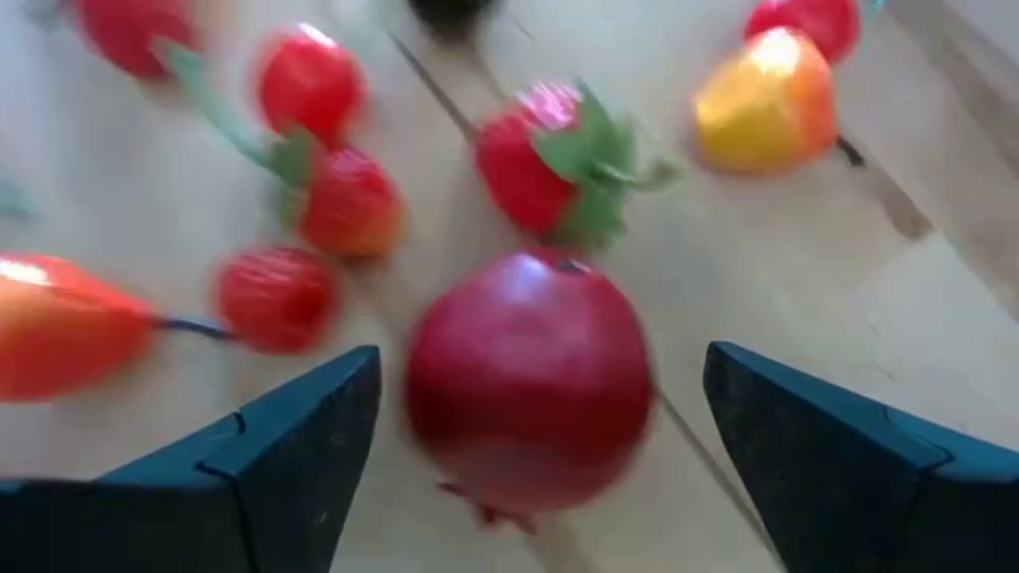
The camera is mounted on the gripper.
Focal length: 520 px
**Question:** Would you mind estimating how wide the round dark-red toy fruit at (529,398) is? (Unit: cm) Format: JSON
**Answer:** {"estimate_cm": 4.3}

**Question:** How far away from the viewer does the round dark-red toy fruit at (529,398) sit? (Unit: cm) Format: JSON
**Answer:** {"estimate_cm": 8.0}

